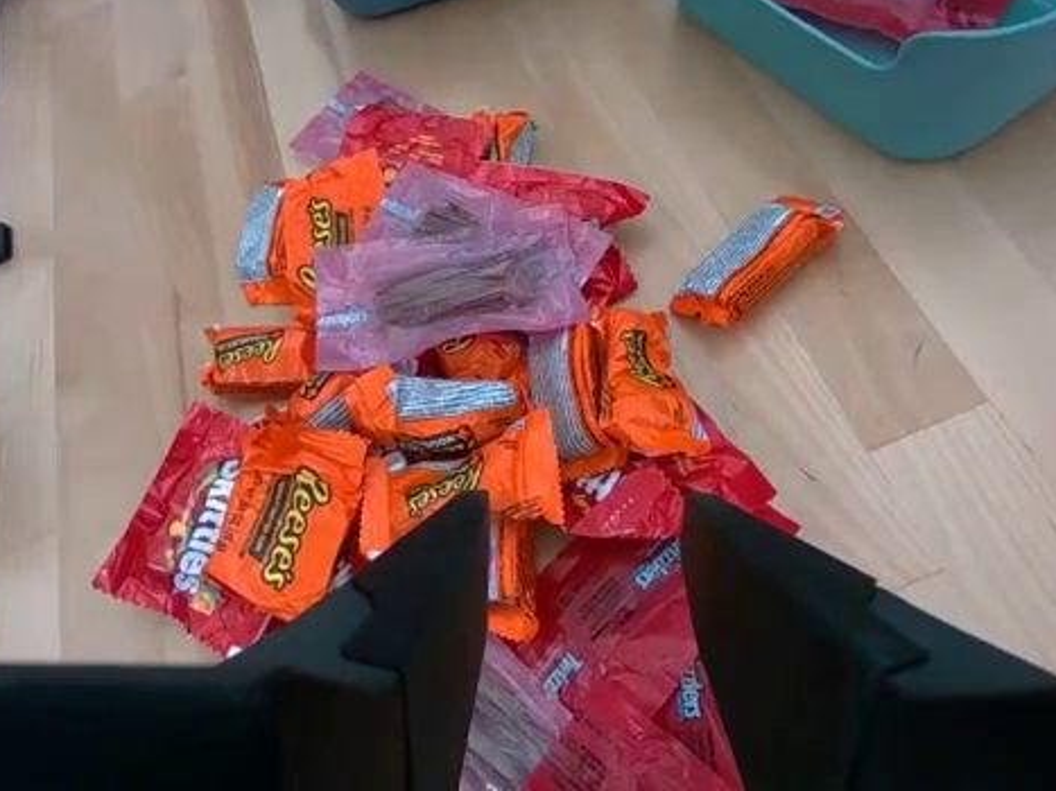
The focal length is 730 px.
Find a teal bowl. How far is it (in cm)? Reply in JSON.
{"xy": [928, 91], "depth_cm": 27.1}
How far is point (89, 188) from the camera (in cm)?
42.6
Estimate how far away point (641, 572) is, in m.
0.25
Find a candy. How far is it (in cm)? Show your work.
Location: (792, 227)
Opposite edges: (693, 314), (819, 204)
Size in pixels = sqrt((819 - 693)^2 + (314 - 204)^2) = 167 px
Physical size: about 6.8 cm
Distance from the camera = focal length * physical size / size in pixels = 730 * 6.8 / 167 = 29.7 cm
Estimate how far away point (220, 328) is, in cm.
33.2
